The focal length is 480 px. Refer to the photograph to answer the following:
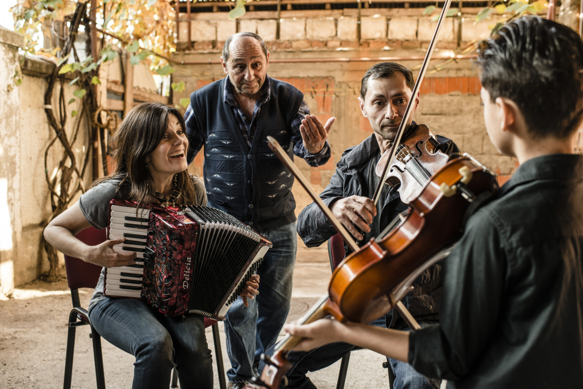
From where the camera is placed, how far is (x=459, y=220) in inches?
36.7

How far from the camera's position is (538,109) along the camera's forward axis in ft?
2.82

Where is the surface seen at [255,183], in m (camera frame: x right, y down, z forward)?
(-0.17, -0.05, 2.32)

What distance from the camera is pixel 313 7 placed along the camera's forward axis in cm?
521

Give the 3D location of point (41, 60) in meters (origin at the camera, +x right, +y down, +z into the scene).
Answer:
(-1.96, -1.05, 3.78)

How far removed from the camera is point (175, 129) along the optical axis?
1.92 metres

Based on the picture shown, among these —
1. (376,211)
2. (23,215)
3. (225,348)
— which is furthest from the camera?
(23,215)

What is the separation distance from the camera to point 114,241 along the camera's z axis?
1.65 metres

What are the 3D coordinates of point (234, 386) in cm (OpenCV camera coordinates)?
(-27, 91, 229)

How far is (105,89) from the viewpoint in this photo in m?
4.43

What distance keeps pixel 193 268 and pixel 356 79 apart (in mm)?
3708

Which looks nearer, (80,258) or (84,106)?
(80,258)

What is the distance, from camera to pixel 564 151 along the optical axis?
896 mm

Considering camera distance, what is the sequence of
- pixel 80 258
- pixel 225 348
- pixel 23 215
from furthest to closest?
pixel 23 215 → pixel 225 348 → pixel 80 258

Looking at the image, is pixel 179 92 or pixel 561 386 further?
pixel 179 92

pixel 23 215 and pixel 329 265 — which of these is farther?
pixel 329 265

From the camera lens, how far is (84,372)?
8.26 ft

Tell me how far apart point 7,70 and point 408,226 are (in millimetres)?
3533

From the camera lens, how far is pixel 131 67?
4.77 meters

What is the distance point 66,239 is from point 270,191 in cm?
95

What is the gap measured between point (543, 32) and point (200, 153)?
14.1ft

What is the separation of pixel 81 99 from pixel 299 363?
3.54m

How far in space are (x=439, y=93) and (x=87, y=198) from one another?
12.9 ft
